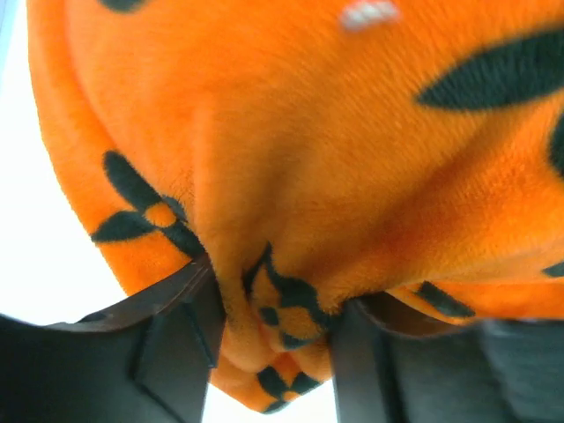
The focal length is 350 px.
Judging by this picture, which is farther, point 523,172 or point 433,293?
point 433,293

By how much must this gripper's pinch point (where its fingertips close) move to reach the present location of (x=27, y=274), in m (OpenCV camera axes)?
(-0.205, 0.033, 0.130)

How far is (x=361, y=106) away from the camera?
84mm

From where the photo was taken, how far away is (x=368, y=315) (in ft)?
0.243

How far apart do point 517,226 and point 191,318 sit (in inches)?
3.46

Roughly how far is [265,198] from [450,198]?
51 mm

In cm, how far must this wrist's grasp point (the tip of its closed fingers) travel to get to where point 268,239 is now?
4.2

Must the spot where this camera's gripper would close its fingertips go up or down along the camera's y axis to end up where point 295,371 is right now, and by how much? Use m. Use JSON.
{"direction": "down", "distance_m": 0.046}

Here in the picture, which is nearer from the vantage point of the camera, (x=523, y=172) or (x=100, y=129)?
(x=523, y=172)

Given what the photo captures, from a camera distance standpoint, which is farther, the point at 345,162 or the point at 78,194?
the point at 78,194

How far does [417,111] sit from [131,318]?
0.264 feet

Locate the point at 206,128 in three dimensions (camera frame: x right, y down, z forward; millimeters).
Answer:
(-21, -24, 96)

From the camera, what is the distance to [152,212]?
12.2cm

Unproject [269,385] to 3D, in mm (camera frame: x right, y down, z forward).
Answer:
(-6, 70, 139)

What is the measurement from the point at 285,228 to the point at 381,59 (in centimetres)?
5.2

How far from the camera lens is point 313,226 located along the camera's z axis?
10.0 cm

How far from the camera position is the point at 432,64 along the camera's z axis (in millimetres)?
78

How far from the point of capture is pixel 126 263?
0.426 ft

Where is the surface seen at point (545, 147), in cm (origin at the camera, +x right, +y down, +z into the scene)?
(6.3, -1.6, 8.0)

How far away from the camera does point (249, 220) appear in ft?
0.340

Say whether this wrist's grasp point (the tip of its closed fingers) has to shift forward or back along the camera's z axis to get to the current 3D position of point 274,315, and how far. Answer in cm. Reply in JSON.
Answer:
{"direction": "back", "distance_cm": 3.4}

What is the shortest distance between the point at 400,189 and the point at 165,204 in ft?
0.254

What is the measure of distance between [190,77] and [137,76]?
0.058 ft

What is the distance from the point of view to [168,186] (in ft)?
0.360

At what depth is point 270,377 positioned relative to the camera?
139mm
